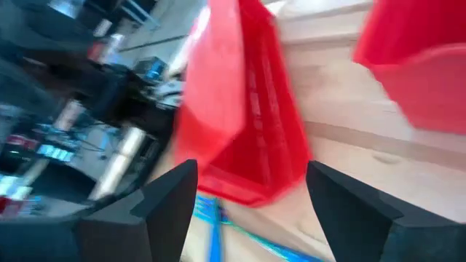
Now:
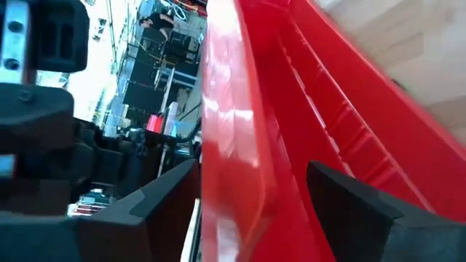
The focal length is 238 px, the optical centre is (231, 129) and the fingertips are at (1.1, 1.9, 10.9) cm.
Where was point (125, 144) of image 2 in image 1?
[108, 71]
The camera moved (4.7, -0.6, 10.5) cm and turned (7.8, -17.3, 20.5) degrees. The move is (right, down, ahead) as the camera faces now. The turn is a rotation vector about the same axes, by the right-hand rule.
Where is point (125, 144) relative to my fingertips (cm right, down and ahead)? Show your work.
Match in image 1: (108, 71)
Lens distortion: small
With the camera's turn undone = (108, 71) rotated by (-7.8, 17.3, -20.5) degrees = (183, 137)
Disparity in x = 183 - 125 = 58 px
Pixels from centre = 183 - 231 = -48 px
Depth = (focal length · move right - pixels from centre · move ahead) / disparity = (238 · 4.7 - (-48) · 10.5) / 58 = (1118.6 - (-504)) / 58 = 1622.6 / 58 = 28.0 cm
Right of the camera = (x - centre x) · depth / focal length = (125 - 231) · 28.0 / 238 = -12.5 cm
Down from the camera = (y - centre y) · depth / focal length = (144 - 129) · 28.0 / 238 = 1.8 cm
Offset = (right, down, depth) - fingertips = (-12.5, 1.8, 28.0) - (1.1, 1.9, 10.9) = (-13.6, -0.1, 17.1) cm
Between the fingers? no
